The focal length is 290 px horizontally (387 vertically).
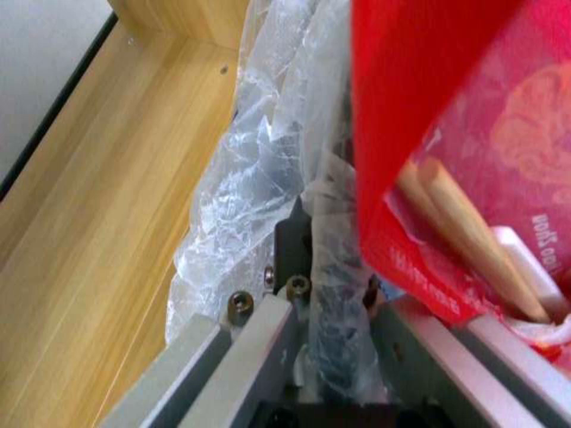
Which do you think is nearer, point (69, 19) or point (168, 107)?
point (168, 107)

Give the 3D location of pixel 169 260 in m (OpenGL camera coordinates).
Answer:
(-0.149, -0.044, -0.375)

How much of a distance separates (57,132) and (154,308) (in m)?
0.35

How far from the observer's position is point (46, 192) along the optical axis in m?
0.47

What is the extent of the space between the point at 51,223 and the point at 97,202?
0.08 meters

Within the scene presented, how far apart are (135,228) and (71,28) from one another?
0.44 metres

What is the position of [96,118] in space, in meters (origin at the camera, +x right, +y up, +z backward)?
(-0.323, 0.125, -0.497)

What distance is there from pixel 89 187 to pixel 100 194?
0.03 meters

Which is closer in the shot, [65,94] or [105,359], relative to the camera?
[105,359]

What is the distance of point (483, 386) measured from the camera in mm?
66

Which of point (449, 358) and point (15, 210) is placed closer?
point (449, 358)

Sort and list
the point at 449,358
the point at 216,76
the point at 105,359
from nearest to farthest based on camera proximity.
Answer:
the point at 449,358 < the point at 105,359 < the point at 216,76

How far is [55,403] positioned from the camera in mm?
345

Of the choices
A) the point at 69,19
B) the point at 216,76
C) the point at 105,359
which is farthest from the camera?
the point at 69,19

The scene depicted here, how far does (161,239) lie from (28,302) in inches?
8.11

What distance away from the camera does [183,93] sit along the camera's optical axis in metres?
0.46

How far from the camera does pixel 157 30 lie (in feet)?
1.75

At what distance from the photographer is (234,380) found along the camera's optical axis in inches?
2.79

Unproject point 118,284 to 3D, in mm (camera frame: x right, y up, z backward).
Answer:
(-217, -68, -379)

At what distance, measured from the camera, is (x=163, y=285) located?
0.36 meters

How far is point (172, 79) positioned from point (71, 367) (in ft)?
1.13

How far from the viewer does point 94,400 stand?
1.105ft

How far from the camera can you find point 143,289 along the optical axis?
369 mm
